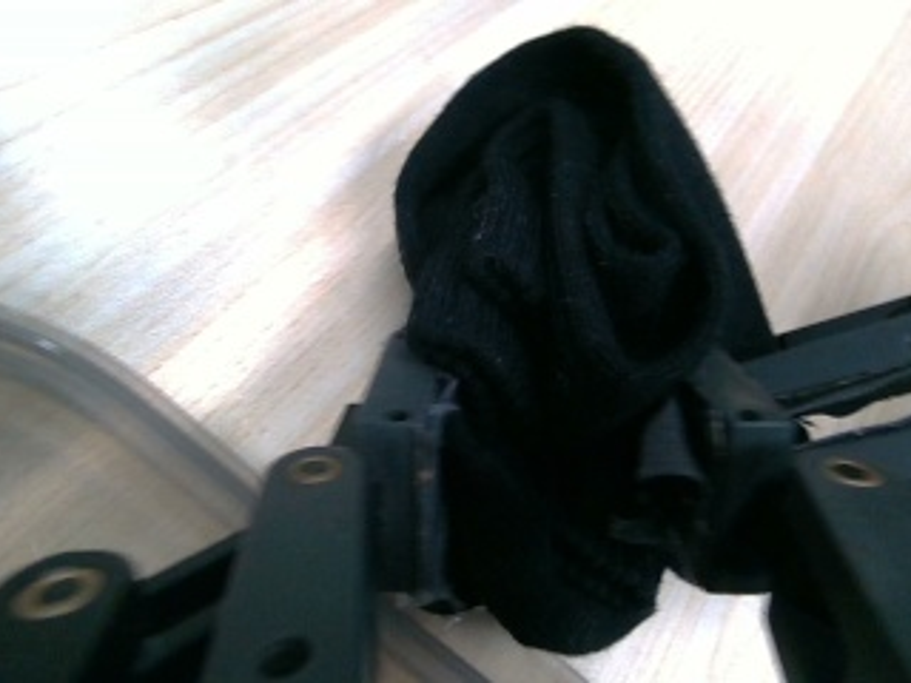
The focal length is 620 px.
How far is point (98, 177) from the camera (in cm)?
9.4
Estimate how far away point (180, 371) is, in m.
0.094
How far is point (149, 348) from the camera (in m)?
0.092
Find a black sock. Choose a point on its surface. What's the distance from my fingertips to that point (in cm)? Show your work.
Where the fingertips would meet: at (541, 382), depth ≈ 11.4 cm
Black sock: at (565, 286), depth ≈ 7.3 cm
Ahead = object depth - fingertip depth = 7.3 - 11.4 = -4.1 cm
Right of the fingertips ≈ -0.1 cm
Down from the fingertips ≈ -1.4 cm
Distance = √(ahead² + right² + down²) = √((-4.1)² + (-0.1)² + (-1.4)²) = 4.3 cm
